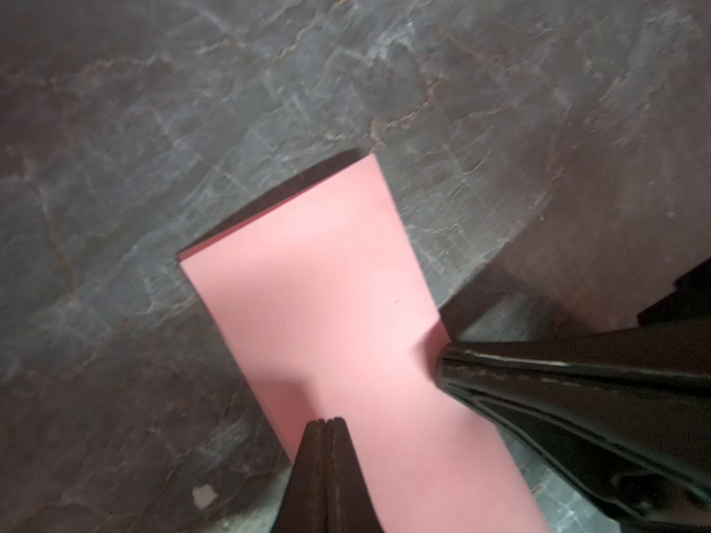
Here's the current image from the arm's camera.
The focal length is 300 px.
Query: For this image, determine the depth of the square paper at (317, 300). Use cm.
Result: about 10.4 centimeters
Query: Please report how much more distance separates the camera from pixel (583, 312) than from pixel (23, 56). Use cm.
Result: about 8.3 centimeters
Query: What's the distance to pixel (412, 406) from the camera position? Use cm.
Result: about 11.7 centimeters
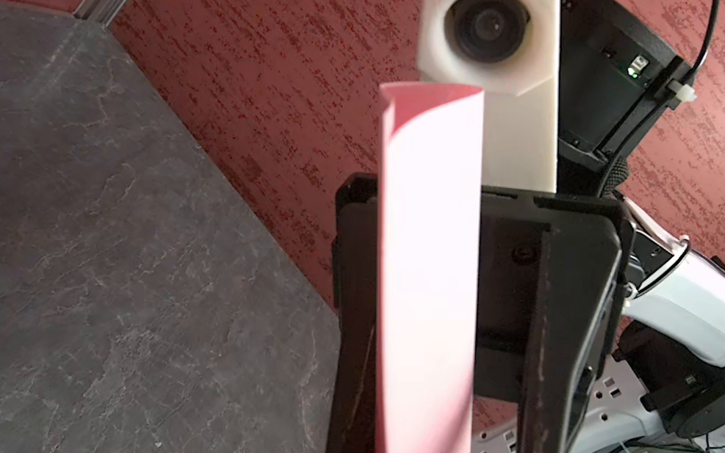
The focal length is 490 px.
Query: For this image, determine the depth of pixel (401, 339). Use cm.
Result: about 8.2 centimeters
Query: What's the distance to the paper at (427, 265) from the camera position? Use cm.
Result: about 8.3 centimeters
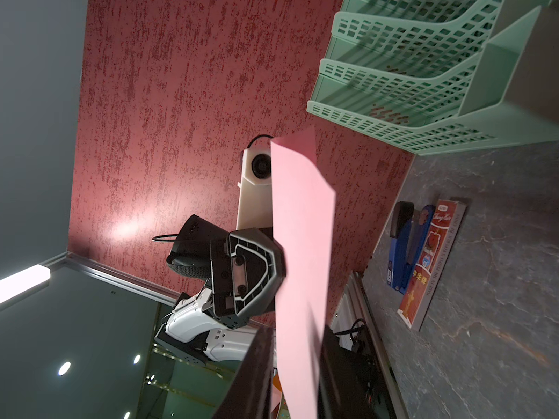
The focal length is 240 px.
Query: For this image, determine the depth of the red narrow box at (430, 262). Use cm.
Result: about 35.6 centimeters
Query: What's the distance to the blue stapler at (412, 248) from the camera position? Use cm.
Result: about 40.5 centimeters
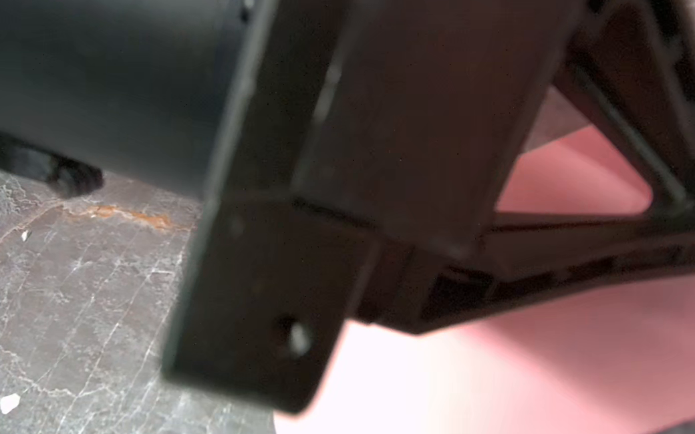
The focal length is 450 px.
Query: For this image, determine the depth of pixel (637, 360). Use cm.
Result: about 9.8 centimeters
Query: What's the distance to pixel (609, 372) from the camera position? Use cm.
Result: about 9.8 centimeters
